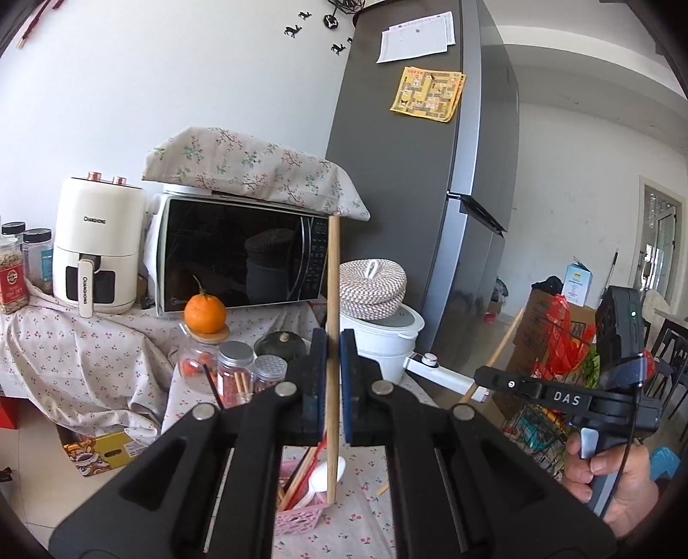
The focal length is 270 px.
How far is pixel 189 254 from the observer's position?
0.485 meters

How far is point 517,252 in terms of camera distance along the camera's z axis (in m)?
2.326

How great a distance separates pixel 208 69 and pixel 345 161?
60.9cm

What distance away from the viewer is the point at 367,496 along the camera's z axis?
0.290m

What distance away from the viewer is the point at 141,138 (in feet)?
1.823

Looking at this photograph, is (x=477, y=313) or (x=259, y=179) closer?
(x=259, y=179)

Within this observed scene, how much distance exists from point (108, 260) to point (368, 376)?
1.887ft

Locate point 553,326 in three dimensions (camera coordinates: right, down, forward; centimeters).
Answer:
(46.2, 11.7, 40.0)

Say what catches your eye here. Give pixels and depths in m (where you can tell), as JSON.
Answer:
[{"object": "orange", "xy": [205, 313], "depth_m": 0.425}, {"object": "pink perforated utensil holder", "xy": [299, 516]}, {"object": "microwave oven", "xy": [241, 253], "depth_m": 0.574}, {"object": "cream air fryer", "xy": [96, 253]}, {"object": "white spoon", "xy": [322, 477]}, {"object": "grey refrigerator", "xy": [408, 215], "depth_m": 0.757}]

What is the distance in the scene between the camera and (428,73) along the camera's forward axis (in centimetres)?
64.6

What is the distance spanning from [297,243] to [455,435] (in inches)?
25.23

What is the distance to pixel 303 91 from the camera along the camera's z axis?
0.862 meters

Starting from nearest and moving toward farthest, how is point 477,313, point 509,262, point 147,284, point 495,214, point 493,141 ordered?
point 147,284 → point 493,141 → point 495,214 → point 477,313 → point 509,262

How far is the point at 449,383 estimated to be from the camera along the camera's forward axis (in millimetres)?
498

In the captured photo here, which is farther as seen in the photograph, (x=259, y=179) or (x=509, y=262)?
(x=509, y=262)

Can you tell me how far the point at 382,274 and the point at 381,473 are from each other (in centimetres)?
40.5

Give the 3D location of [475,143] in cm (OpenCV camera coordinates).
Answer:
(39.3, -34.9, 59.1)

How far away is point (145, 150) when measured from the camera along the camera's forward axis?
0.578 metres
